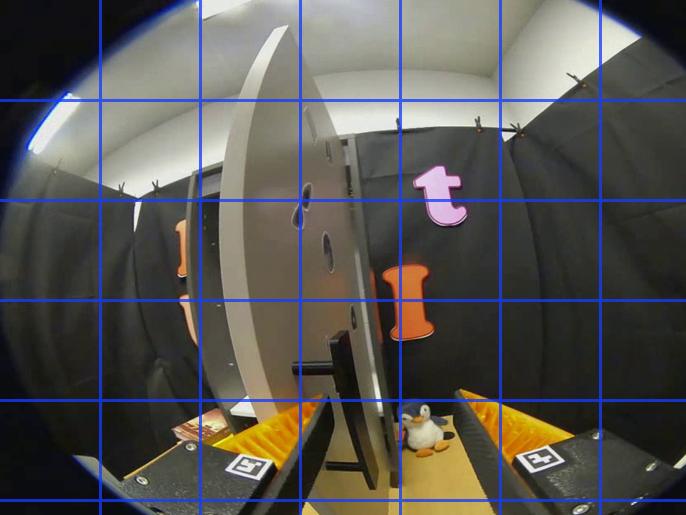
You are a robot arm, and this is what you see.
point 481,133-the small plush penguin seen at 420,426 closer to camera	The small plush penguin seen at 420,426
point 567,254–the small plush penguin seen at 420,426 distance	77.5 cm
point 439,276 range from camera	88.4 cm
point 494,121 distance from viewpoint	107.0 cm
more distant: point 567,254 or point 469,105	Point 469,105
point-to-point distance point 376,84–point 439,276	125.4 cm
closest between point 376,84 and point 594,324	Point 594,324
